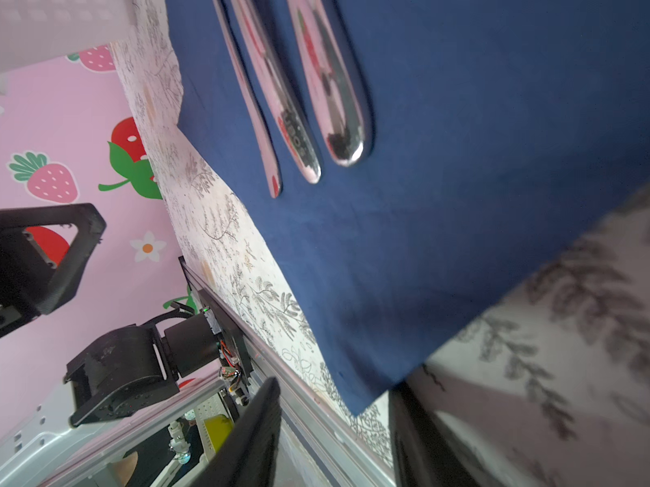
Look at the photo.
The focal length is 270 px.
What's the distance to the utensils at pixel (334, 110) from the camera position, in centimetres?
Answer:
6.9 centimetres
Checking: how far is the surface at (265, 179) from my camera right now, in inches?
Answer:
4.9 inches
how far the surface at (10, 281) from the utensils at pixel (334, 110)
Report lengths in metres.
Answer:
0.224 metres
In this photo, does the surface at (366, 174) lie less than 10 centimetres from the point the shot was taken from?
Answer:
Yes
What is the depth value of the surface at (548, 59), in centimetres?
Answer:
3.6 centimetres
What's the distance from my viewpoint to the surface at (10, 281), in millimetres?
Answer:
173 millimetres
